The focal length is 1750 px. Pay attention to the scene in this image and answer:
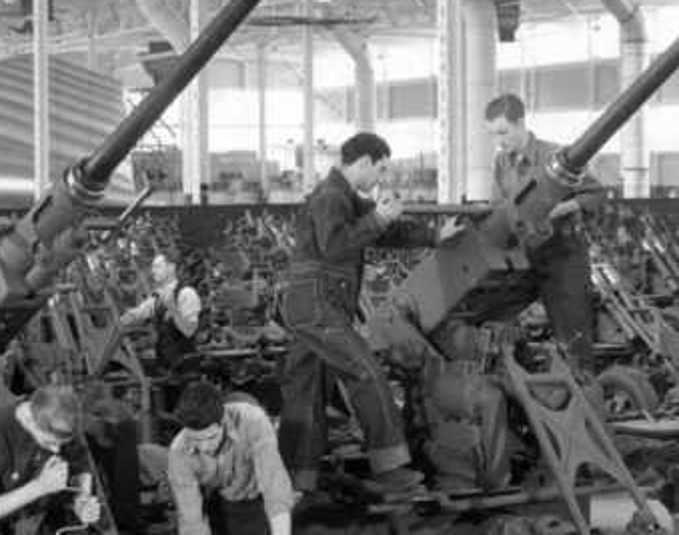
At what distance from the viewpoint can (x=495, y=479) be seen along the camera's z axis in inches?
289

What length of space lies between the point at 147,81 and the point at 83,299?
5466 cm

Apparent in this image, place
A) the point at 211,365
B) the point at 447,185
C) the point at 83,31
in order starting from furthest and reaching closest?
the point at 83,31 → the point at 447,185 → the point at 211,365

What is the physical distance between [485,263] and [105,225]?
196 centimetres

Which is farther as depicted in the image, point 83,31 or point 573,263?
point 83,31

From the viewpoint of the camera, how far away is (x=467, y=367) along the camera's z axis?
7500 millimetres

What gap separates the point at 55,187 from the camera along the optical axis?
6.51m

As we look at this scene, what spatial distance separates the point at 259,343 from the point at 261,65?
4328 cm

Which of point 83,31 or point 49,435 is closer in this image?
point 49,435

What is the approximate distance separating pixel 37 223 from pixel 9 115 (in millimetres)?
30715

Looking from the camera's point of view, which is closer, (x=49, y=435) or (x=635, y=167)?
(x=49, y=435)

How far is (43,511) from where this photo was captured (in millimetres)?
5699

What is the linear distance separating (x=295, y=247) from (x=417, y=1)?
41.8 metres

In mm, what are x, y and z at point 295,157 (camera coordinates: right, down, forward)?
(-1599, -3987, 63382)

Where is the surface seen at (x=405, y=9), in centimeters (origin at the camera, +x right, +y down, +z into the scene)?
(198, -777, 5284)

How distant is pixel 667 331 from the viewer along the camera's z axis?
36.2ft

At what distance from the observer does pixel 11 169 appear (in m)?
35.9

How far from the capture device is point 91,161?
6289 mm

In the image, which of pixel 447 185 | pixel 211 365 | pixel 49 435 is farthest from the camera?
pixel 447 185

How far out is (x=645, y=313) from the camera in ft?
44.7

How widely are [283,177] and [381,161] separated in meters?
41.6

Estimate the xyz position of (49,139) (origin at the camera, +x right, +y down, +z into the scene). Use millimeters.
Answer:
(-5122, -2262, 30697)

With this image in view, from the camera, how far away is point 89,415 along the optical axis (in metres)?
6.32
